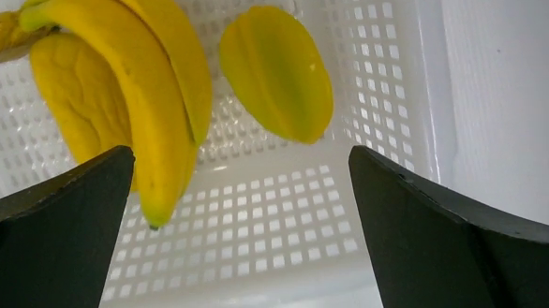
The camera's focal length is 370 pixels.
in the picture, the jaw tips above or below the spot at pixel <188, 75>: below
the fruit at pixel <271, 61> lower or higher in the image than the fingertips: higher
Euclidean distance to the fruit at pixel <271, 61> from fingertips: 8 cm
